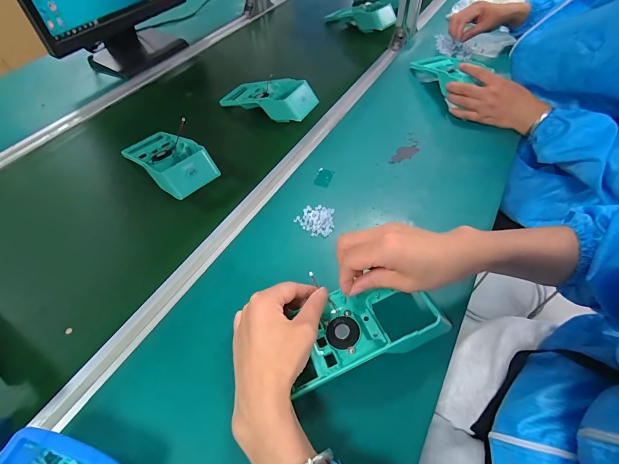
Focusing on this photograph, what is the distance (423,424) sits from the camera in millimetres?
327

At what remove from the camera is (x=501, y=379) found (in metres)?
0.448

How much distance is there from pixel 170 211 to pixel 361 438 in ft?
1.247

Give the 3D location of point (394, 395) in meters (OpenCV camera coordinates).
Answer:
(0.088, 0.170, 0.339)

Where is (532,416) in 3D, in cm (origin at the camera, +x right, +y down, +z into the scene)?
(24.4, 20.2, 35.9)

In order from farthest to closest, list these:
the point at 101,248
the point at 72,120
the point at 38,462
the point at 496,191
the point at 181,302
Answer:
the point at 72,120, the point at 496,191, the point at 101,248, the point at 181,302, the point at 38,462

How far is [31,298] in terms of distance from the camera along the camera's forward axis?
1.310ft

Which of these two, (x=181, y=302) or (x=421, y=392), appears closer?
(x=421, y=392)

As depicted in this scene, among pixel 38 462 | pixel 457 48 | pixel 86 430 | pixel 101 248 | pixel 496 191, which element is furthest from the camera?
pixel 457 48

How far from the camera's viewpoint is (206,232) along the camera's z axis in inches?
18.41

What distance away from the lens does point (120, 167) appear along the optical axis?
21.36 inches

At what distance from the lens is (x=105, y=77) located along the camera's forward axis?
2.469 ft

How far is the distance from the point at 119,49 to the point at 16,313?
660 millimetres

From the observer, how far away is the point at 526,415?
0.363 meters

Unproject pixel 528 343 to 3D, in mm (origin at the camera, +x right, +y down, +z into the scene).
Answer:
(307, 156, 460)

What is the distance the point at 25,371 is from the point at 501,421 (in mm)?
533

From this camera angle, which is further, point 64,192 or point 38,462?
point 64,192

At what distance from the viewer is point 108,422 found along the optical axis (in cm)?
31.1

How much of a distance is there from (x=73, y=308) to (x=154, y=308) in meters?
0.104

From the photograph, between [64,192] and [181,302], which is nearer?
[181,302]

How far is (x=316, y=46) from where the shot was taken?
0.850m

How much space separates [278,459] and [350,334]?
5.22 inches

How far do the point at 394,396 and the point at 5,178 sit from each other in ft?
2.165
